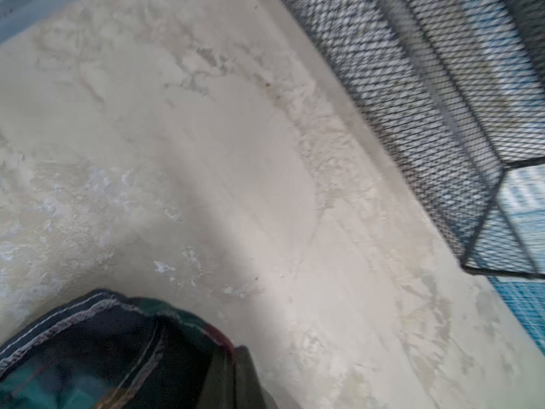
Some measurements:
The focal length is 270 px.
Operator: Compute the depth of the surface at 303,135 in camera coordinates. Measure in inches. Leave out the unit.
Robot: 10.9
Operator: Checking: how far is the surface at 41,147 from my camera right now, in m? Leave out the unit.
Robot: 0.153
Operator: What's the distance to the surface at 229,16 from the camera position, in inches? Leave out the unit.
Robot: 9.8
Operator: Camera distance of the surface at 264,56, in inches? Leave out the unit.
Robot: 10.5
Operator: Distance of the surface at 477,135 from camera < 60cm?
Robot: yes
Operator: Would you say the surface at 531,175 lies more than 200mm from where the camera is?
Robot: yes
